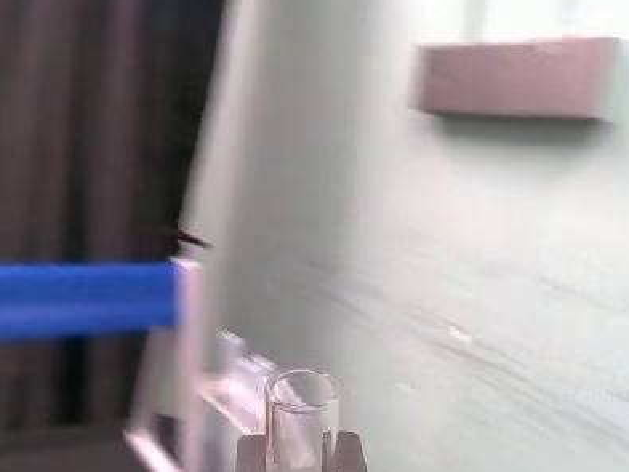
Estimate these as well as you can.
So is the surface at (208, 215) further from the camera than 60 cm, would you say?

Yep

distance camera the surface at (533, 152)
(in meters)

0.874 m

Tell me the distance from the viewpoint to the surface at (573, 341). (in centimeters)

80.2 cm

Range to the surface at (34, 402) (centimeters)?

117.9 cm

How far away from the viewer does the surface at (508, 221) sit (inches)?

35.8 in

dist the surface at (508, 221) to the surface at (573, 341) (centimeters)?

19.1 cm

